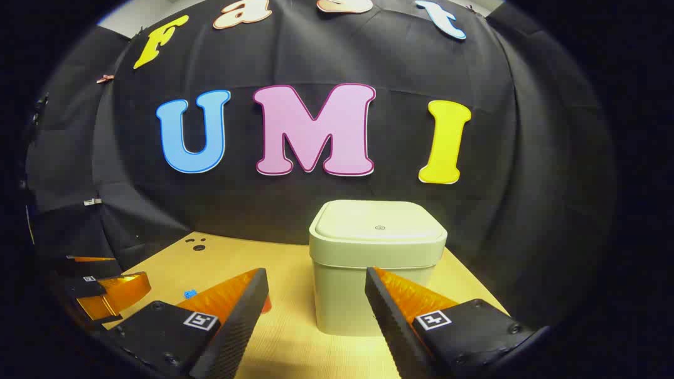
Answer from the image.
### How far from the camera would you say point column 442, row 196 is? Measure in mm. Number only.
628

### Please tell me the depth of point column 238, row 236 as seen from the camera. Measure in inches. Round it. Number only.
30

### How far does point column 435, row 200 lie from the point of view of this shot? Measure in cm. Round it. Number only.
64

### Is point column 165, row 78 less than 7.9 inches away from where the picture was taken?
Nope

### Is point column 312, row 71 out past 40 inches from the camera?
Nope

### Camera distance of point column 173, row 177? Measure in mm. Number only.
594

